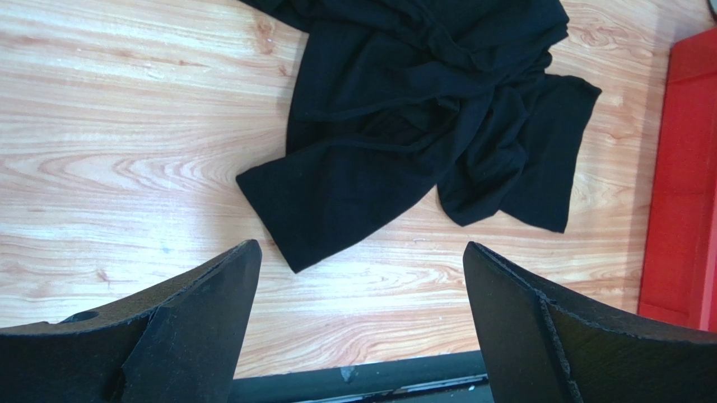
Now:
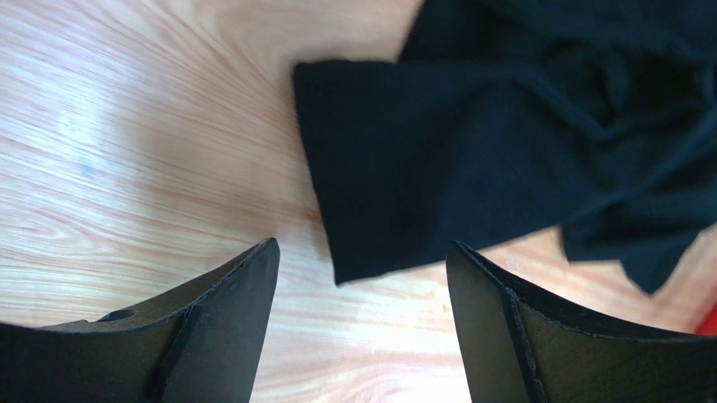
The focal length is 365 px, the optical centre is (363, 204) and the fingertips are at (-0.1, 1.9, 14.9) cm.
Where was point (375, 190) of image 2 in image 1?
[296, 218]
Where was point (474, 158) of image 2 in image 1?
[340, 186]
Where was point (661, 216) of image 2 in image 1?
[491, 176]
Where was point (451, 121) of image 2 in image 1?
[319, 173]
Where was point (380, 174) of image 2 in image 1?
[296, 210]
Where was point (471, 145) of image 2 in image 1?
[334, 180]
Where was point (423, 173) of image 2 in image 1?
[316, 202]
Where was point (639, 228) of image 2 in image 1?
[484, 187]
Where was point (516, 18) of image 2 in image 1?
[323, 121]
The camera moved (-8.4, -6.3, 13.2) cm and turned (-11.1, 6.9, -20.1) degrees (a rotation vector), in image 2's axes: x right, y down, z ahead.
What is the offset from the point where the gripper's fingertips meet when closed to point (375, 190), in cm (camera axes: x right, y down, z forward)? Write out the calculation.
In image 1: (296, 218)
Lens distortion: small
Without the rotation = (296, 218) rotated by (11.1, -6.9, 20.1) degrees = (260, 114)
Shift in x = 260 - 375 = -115 px
Pixels from centre = 260 - 363 = -103 px
Depth = (focal length · move right - pixels from centre · move ahead) / shift = (365 · (-8.4) - (-103) · 13.2) / (-115) = (-3066 - (-1359.6)) / (-115) = -1706.4 / (-115) = 14.8 cm
Right of the camera = (x - centre x) · depth / focal length = (375 - 363) · 14.8 / 365 = 0.5 cm
Down from the camera = (y - centre y) · depth / focal length = (190 - 204) · 14.8 / 365 = -0.6 cm
From the fingertips = (right, down, depth) - fingertips = (0.5, -0.6, 14.8) - (-0.1, 1.9, 14.9) = (0.6, -2.5, -0.1) cm
Is that point where the fingertips would close? no
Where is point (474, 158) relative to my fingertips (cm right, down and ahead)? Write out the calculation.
In image 1: (340, 186)
Lens distortion: small
Without the rotation = (340, 186) rotated by (11.1, -6.9, 20.1) degrees = (315, 99)
Shift in x = 315 - 474 = -159 px
Pixels from centre = 315 - 363 = -48 px
Depth = (focal length · move right - pixels from centre · move ahead) / shift = (365 · (-8.4) - (-48) · 13.2) / (-159) = (-3066 - (-633.6)) / (-159) = -2432.4 / (-159) = 15.3 cm
Right of the camera = (x - centre x) · depth / focal length = (474 - 363) · 15.3 / 365 = 4.7 cm
Down from the camera = (y - centre y) · depth / focal length = (158 - 204) · 15.3 / 365 = -1.9 cm
From the fingertips = (right, down, depth) - fingertips = (4.7, -1.9, 15.3) - (-0.1, 1.9, 14.9) = (4.8, -3.8, 0.4) cm
Is that point where the fingertips would close? no
